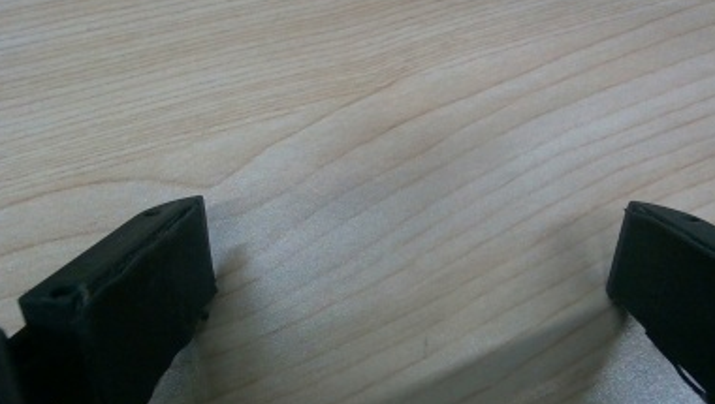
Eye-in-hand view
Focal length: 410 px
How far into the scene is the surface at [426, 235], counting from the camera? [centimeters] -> 11.2 cm
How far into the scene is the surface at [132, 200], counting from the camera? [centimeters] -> 11.8 cm
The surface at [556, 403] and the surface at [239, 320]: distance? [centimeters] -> 8.0 cm
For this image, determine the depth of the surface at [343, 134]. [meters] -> 0.127 m
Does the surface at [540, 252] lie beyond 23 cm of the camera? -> No
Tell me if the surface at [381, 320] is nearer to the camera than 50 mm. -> No
